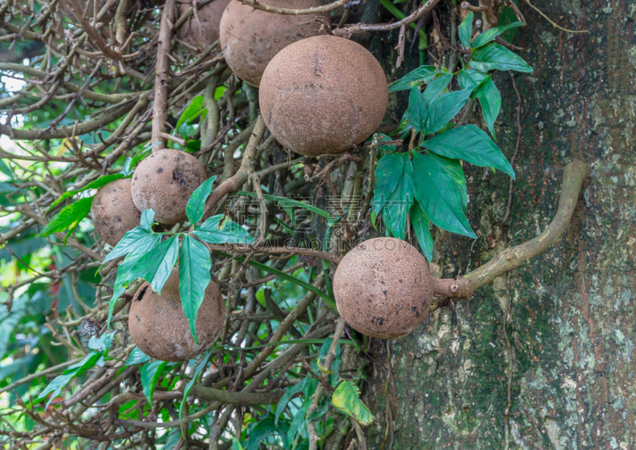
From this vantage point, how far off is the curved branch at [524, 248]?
The curved branch at [524, 248] sits about 102.9 centimetres away.

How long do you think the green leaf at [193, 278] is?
Around 14.0 centimetres long.

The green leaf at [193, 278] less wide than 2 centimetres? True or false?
false

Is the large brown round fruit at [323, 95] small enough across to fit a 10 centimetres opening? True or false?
false

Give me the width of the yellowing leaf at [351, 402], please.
The yellowing leaf at [351, 402]: about 3.7 centimetres.

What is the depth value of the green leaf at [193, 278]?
It's roughly 95.4 centimetres from the lens.

